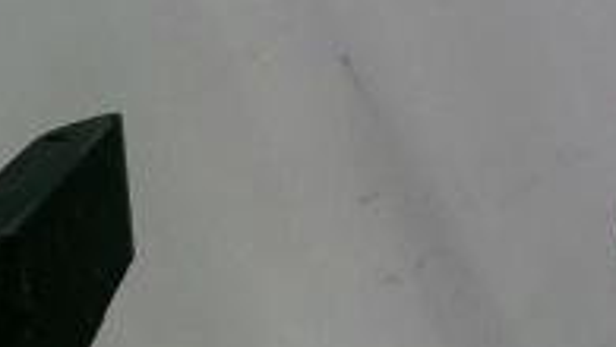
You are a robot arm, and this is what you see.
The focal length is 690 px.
What's the distance to the surface at (614, 168) from the camera position (mm)?
Answer: Looks like 219 mm.
What's the distance to the surface at (503, 36) from the camera position (mm)?
Answer: Looks like 219 mm.
What's the distance to the surface at (127, 77) from the camera position (mm)?
Answer: Looks like 227 mm.
